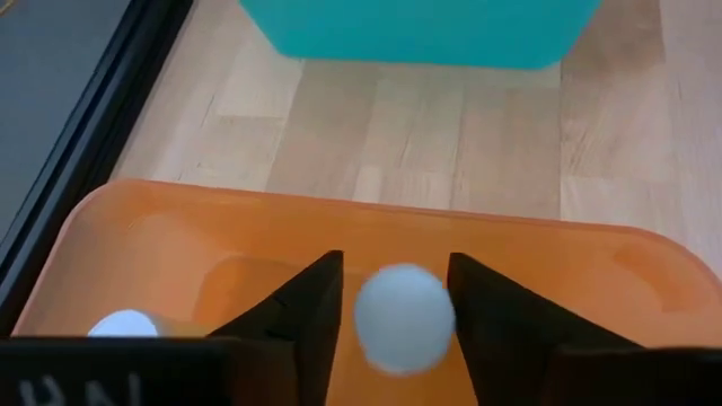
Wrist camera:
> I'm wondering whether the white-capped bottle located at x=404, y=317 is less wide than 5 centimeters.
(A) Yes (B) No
A
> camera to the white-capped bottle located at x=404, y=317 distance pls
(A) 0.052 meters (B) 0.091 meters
B
